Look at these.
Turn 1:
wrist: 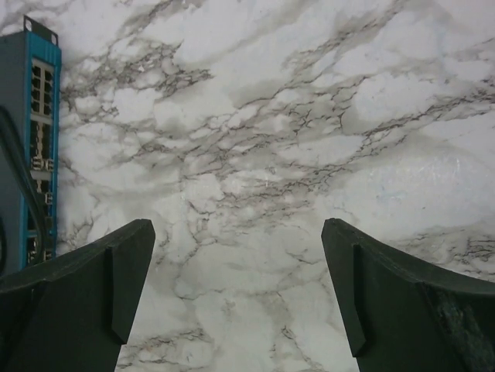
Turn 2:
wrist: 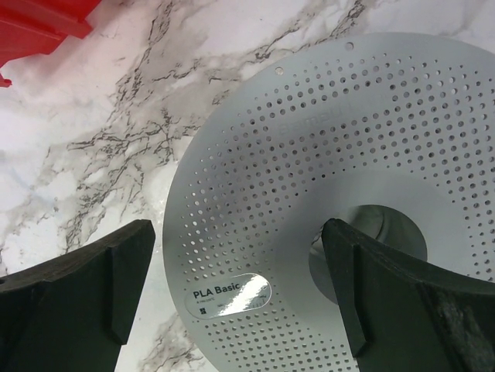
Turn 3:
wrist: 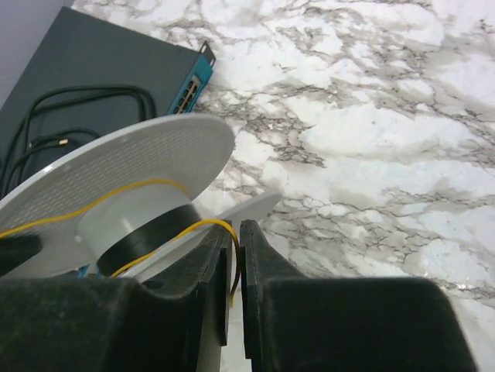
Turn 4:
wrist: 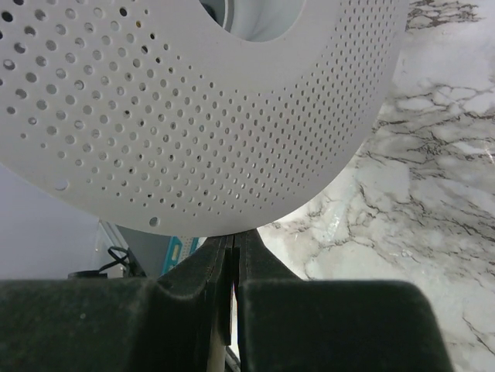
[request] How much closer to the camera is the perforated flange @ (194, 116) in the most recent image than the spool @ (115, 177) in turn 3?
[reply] 85 mm
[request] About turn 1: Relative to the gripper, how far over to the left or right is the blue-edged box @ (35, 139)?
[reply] Left: 240 mm
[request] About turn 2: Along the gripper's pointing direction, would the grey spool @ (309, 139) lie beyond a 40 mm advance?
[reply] No
